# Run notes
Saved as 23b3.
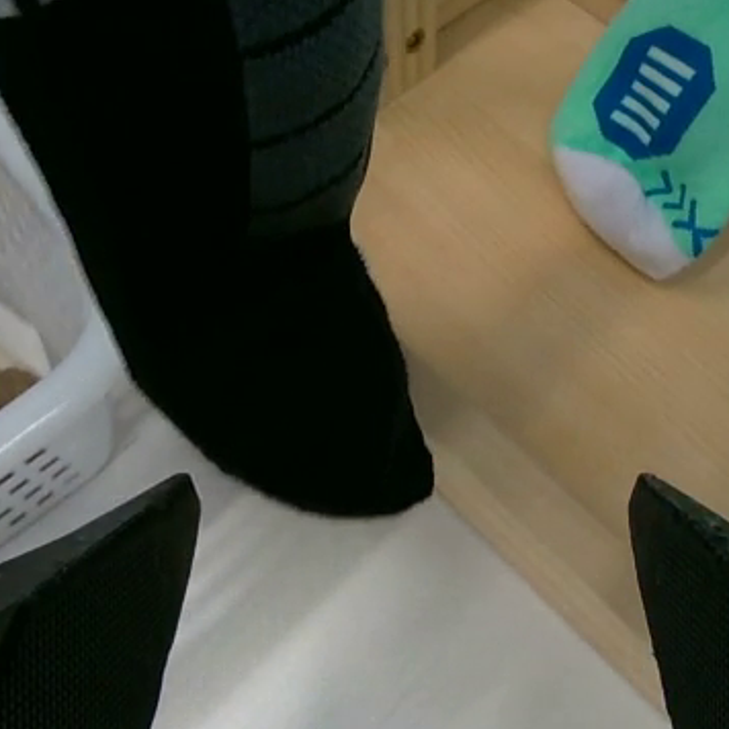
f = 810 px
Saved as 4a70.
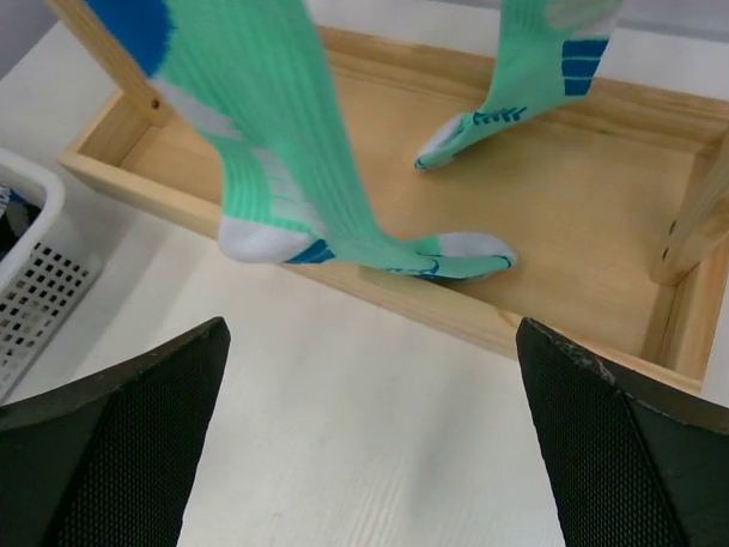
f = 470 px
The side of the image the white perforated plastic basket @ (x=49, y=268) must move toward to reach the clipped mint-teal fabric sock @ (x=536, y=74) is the right.
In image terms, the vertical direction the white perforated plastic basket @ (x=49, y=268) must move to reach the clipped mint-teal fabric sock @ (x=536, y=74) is up.
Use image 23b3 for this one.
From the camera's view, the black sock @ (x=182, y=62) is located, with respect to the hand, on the left.
